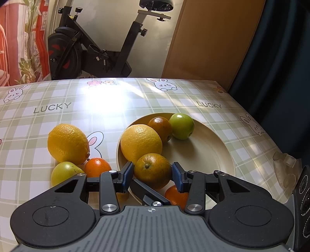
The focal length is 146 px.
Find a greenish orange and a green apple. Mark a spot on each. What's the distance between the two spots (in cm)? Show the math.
Greenish orange: pixel (152, 170), depth ≈ 13.4 cm
Green apple: pixel (181, 126), depth ≈ 22.9 cm
Offset across the image ≈ 6.5 cm
Depth offset = 22.9 - 13.4 = 9.5 cm
Total distance = sqrt(offset across the image^2 + depth offset^2) = sqrt(6.5^2 + 9.5^2) = 11.5 cm
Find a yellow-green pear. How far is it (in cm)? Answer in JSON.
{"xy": [64, 172], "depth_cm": 13.1}
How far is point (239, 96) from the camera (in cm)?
51.9
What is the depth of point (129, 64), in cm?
118.4
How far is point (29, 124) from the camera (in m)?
0.205
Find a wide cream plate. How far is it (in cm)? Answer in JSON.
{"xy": [209, 155], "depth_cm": 24.2}
